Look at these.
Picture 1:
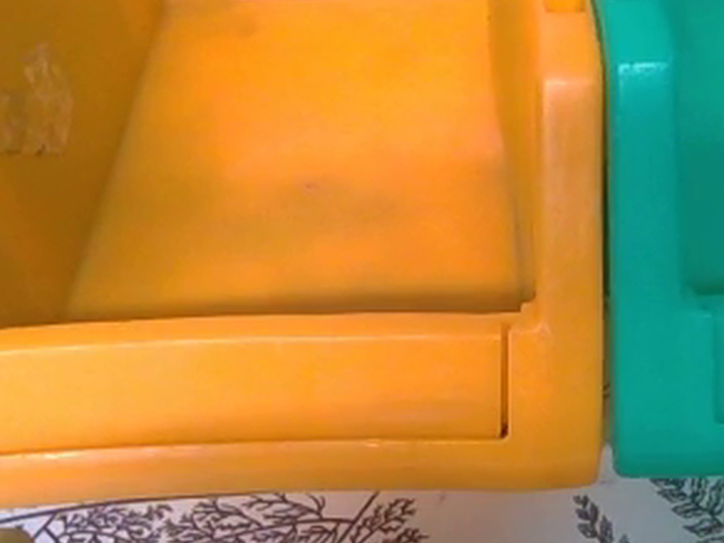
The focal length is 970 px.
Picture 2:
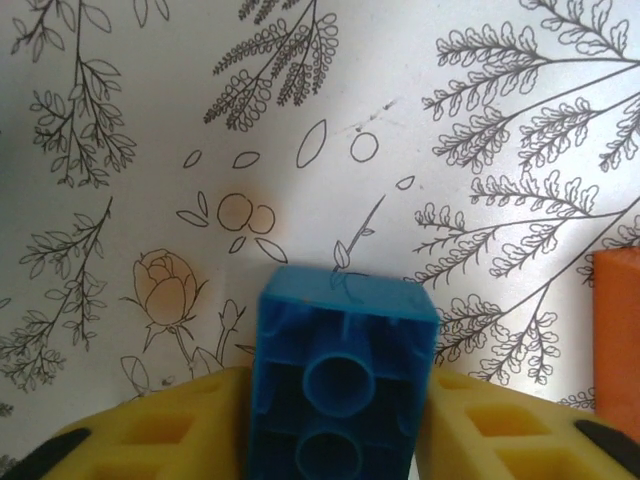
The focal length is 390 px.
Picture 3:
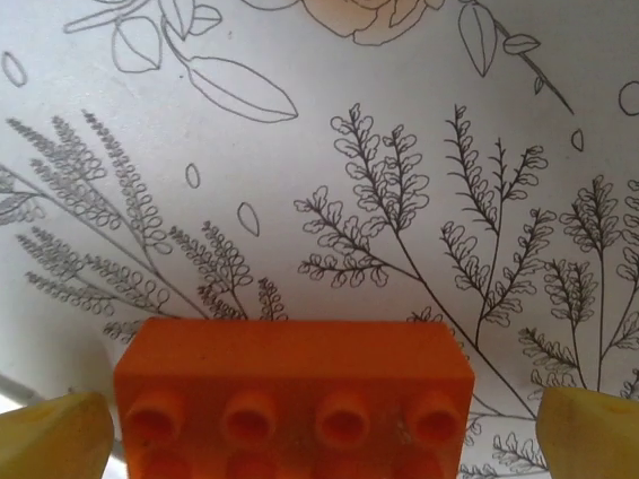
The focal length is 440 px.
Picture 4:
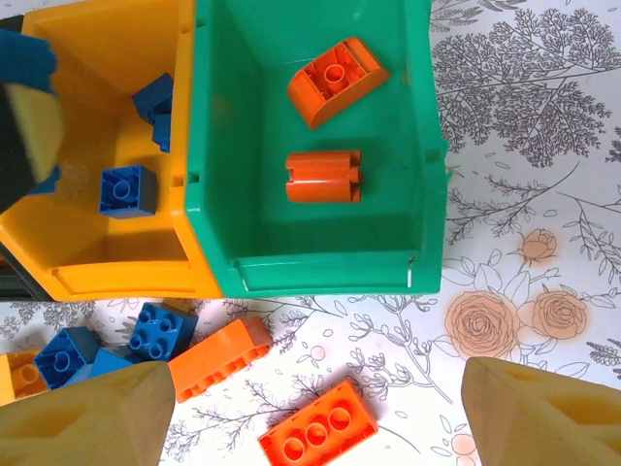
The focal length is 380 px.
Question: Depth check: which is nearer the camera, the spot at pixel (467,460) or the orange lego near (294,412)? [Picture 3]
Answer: orange lego near (294,412)

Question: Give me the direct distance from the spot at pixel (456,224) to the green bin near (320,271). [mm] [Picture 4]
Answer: 91

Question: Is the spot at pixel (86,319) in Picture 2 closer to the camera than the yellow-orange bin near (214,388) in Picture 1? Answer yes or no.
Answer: Yes

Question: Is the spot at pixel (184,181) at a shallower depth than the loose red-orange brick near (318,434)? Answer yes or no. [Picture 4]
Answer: Yes

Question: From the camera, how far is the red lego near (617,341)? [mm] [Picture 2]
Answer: 81

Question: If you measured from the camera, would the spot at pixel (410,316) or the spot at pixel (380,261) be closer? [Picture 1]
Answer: spot at pixel (410,316)

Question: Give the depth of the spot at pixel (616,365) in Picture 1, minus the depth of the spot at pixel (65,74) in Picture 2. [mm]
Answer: 63

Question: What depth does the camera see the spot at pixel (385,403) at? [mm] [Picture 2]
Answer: 75

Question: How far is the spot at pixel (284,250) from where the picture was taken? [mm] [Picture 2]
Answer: 90

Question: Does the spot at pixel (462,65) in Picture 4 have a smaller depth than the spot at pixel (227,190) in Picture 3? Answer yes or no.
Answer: No

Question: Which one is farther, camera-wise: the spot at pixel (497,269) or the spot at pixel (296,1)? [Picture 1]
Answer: spot at pixel (296,1)

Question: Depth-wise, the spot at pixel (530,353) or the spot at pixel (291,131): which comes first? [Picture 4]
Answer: spot at pixel (530,353)

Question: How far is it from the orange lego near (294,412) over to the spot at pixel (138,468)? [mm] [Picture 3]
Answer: 32

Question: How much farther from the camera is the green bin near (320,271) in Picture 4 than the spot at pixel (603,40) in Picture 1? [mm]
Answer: 57

